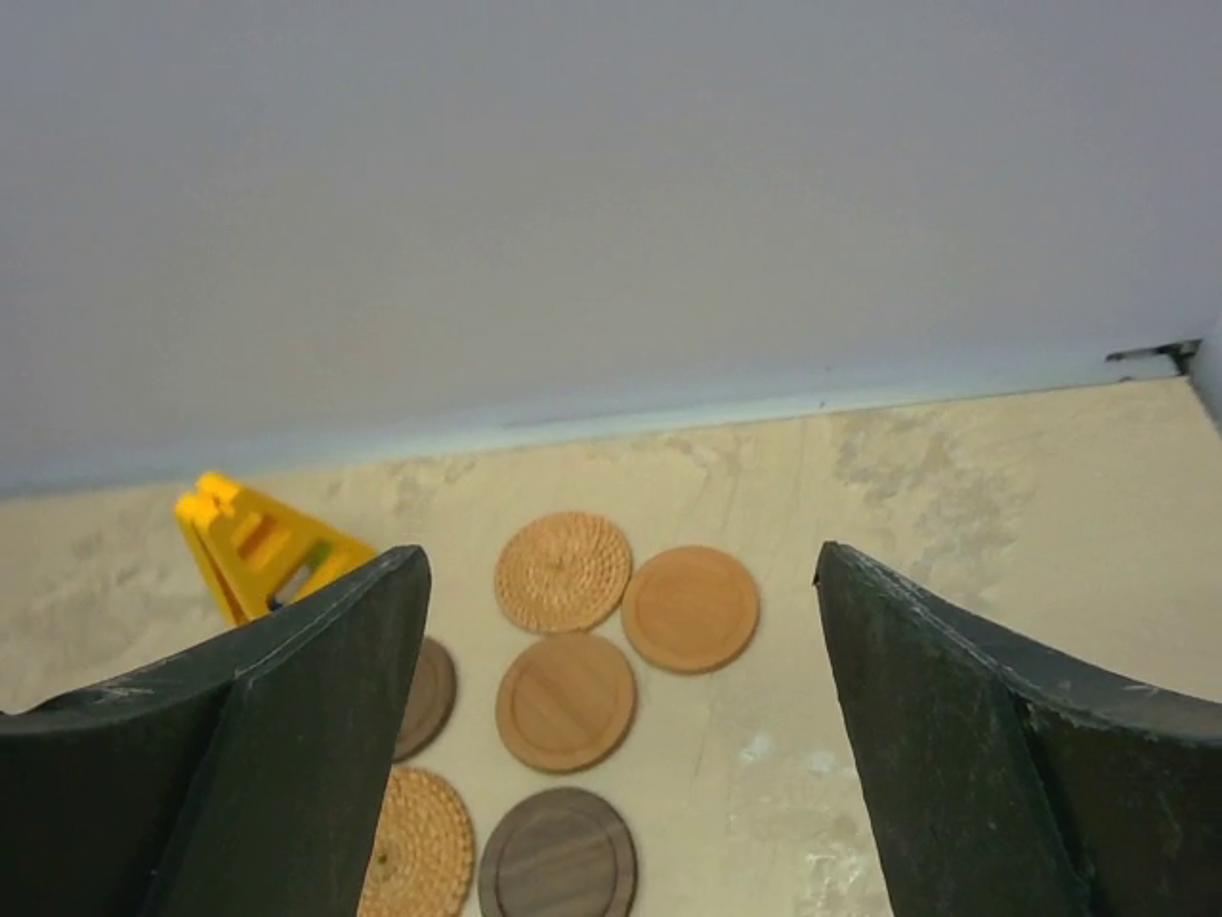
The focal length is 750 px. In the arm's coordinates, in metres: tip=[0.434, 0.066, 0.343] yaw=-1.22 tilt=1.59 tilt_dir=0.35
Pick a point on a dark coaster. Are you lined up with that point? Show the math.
Dark coaster: at (558, 854)
Going straight down, the gripper lands at: (757, 901)
Gap right in the picture: about -0.107 m
Gap up in the picture: about 0.027 m
Picture right, in the arm's axes = (cos(yaw), sin(yaw)) = (cos(-1.22), sin(-1.22)) = (0.344, -0.939)
Picture up, in the arm's axes = (-sin(yaw), cos(yaw)) = (0.939, 0.344)
Move = gap right * picture right + gap up * picture up = -0.107 * (0.344, -0.939) + 0.027 * (0.939, 0.344) = (-0.011, 0.110) m
New position = tip + move = (0.434, 0.066) + (-0.011, 0.110) = (0.423, 0.176) m
Length of the move = sqrt((-0.011)^2 + 0.110^2) = 0.111 m
Lined up (within 0.02 m)? 0.111 >= 0.02, so no
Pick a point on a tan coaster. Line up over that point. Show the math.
Tan coaster: at (566, 564)
Going straight down, the gripper lands at: (757, 901)
Gap right in the picture: about -0.110 m
Gap up in the picture: about 0.215 m
Picture right, in the arm's axes = (cos(yaw), sin(yaw)) = (cos(-1.22), sin(-1.22)) = (0.344, -0.939)
Picture up, in the arm's axes = (-sin(yaw), cos(yaw)) = (0.939, 0.344)
Move = gap right * picture right + gap up * picture up = -0.110 * (0.344, -0.939) + 0.215 * (0.939, 0.344) = (0.164, 0.177) m
New position = tip + move = (0.434, 0.066) + (0.164, 0.177) = (0.598, 0.243) m
Length of the move = sqrt(0.164^2 + 0.177^2) = 0.241 m
Lined up already (within 0.02 m)? 0.241 >= 0.02, so no
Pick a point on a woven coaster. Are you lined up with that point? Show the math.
Woven coaster: at (422, 860)
Going straight down, the gripper lands at: (757, 901)
Gap right in the picture: about -0.189 m
Gap up in the picture: about 0.028 m
Picture right, in the arm's axes = (cos(yaw), sin(yaw)) = (cos(-1.22), sin(-1.22)) = (0.344, -0.939)
Picture up, in the arm's axes = (-sin(yaw), cos(yaw)) = (0.939, 0.344)
Move = gap right * picture right + gap up * picture up = -0.189 * (0.344, -0.939) + 0.028 * (0.939, 0.344) = (-0.039, 0.187) m
New position = tip + move = (0.434, 0.066) + (-0.039, 0.187) = (0.395, 0.253) m
Length of the move = sqrt((-0.039)^2 + 0.187^2) = 0.191 m
Lined up (within 0.02 m)? 0.191 >= 0.02, so no
